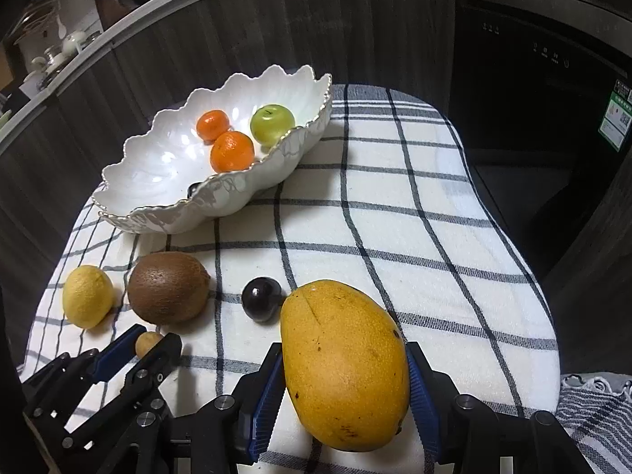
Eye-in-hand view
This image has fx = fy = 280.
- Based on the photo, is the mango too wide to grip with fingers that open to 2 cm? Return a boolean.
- True
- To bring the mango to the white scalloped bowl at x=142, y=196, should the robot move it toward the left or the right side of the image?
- Left
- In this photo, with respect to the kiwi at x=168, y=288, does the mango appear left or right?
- Right
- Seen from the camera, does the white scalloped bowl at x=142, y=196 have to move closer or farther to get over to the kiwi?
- Closer
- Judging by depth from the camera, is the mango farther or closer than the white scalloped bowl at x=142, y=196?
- Closer
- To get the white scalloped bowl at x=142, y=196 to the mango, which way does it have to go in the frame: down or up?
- Down
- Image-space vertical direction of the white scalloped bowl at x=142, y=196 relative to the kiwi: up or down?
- Up
